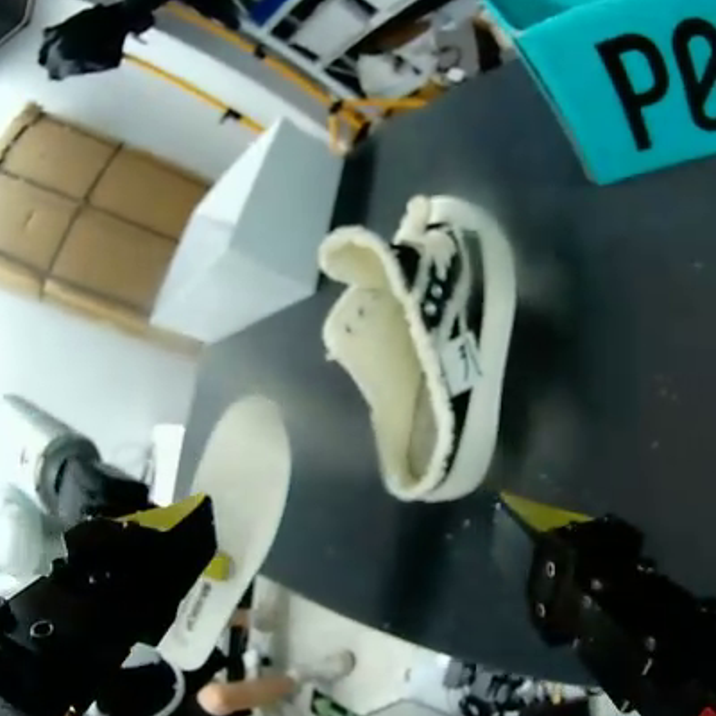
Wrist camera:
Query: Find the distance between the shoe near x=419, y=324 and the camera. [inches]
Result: 8.6 inches
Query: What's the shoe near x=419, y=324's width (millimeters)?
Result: 135 millimeters
